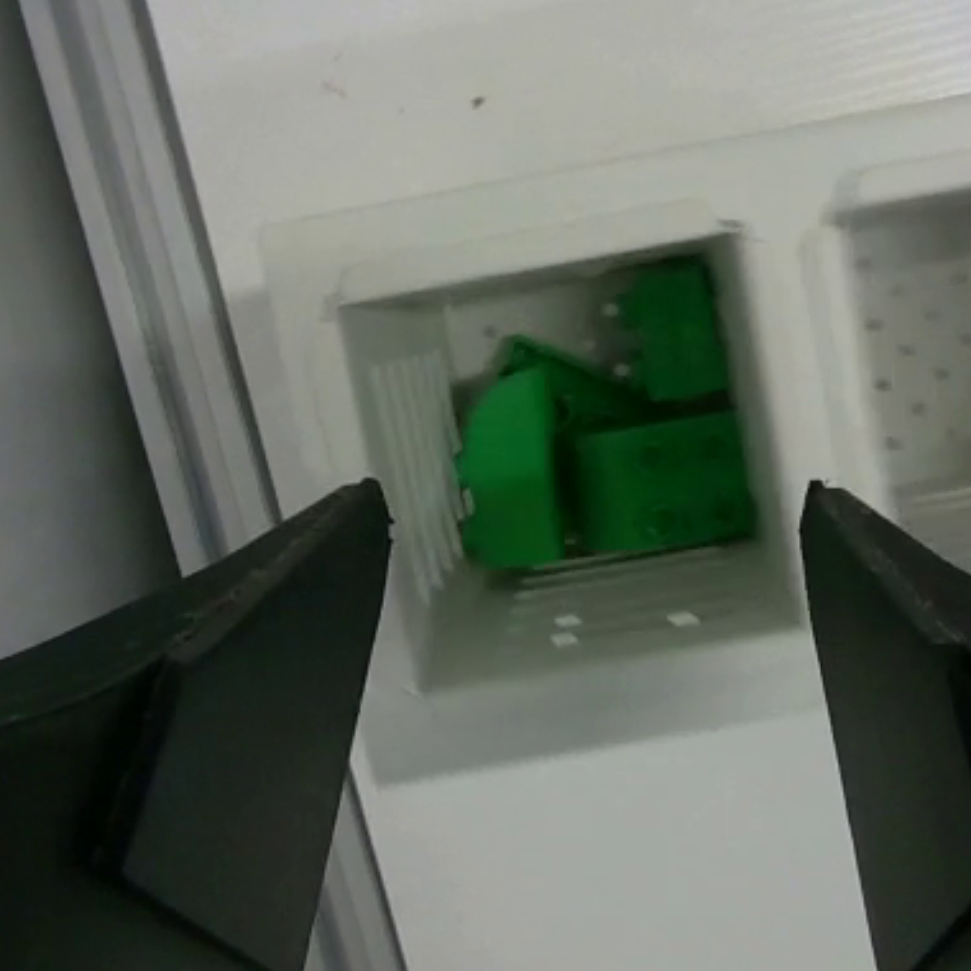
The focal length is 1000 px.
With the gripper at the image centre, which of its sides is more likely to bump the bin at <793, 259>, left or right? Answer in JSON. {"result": "right"}
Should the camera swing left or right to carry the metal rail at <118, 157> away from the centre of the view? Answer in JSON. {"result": "right"}
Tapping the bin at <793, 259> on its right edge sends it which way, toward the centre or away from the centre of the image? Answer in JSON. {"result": "toward the centre"}
